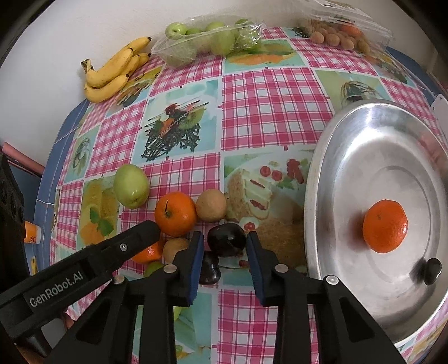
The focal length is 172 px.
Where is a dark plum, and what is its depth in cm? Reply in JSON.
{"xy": [227, 239], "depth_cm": 11.7}
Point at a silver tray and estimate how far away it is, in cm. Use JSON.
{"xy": [331, 173], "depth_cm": 11.7}
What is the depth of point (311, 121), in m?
0.147
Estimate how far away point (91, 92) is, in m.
0.286
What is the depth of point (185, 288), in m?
0.068
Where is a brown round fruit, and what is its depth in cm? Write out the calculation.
Location: (210, 205)
Edges: (210, 188), (210, 222)
Size in pixels = 222 - 188 = 34 px
Actual size ~ 2.7 cm
Distance = focal length * actual size / size in pixels = 172 * 2.7 / 34 = 13.7 cm
